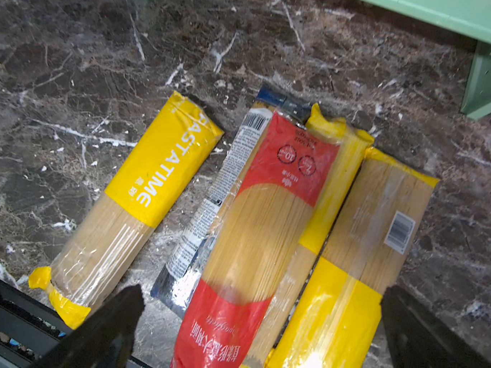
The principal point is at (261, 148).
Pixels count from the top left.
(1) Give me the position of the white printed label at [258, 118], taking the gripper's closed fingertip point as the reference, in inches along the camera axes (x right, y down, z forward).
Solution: [-0.1, -3.9, 8.2]
